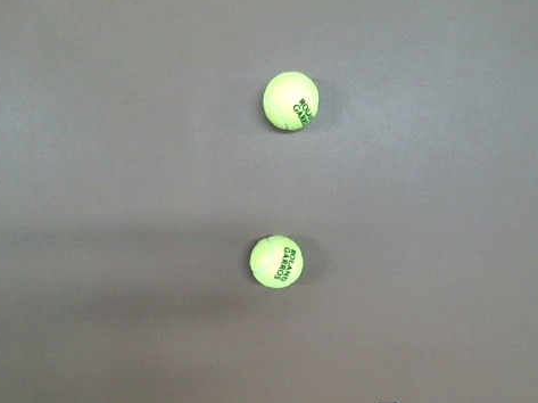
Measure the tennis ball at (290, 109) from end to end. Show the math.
True size ~ 6.7 cm
Endpoints: (290, 72), (290, 130)
Size in pixels = 130 - 72 = 58 px
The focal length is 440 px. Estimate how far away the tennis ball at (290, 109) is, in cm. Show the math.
Depth = focal length * true size / size in pixels = 440 * 6.7 / 58 = 50.8 cm
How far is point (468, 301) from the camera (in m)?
0.617
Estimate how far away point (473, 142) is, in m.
0.574
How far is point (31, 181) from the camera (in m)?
0.599
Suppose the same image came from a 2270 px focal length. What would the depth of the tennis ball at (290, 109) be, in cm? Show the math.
Depth = focal length * true size / size in pixels = 2270 * 6.7 / 58 = 262.2 cm
